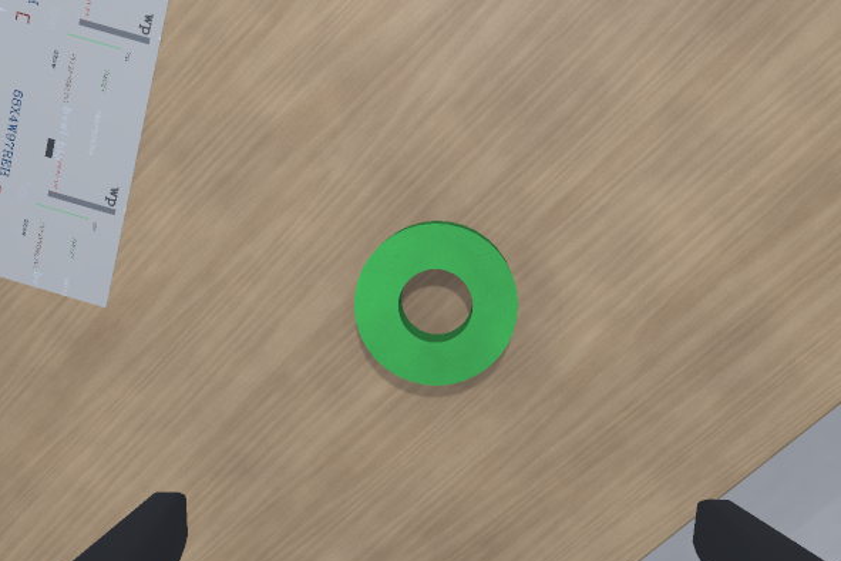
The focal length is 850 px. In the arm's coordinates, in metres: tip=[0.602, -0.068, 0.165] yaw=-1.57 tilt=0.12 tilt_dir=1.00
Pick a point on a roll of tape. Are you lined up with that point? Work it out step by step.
Roll of tape: pixel (419, 345)
Where the gripper would land: (459, 283)
Gap right in the image ≈ -0.016 m
Gap up in the image ≈ -0.025 m
Image right, in the arm's axes = (cos(yaw), sin(yaw)) = (cos(-1.57), sin(-1.57)) = (0.001, -1.000)
Image up, in the arm's axes = (-sin(yaw), cos(yaw)) = (1.000, 0.001)
Move = gap right * image right + gap up * image up = -0.016 * (0.001, -1.000) + (-0.025) * (1.000, 0.001) = (-0.025, 0.016) m
Target = tip + move = (0.602, -0.068) + (-0.025, 0.016) = (0.577, -0.052) m
Distance to move = sqrt((-0.025)^2 + 0.016^2) = 0.030 m
Lined up (within 0.02 m)? 0.030 >= 0.02, so no
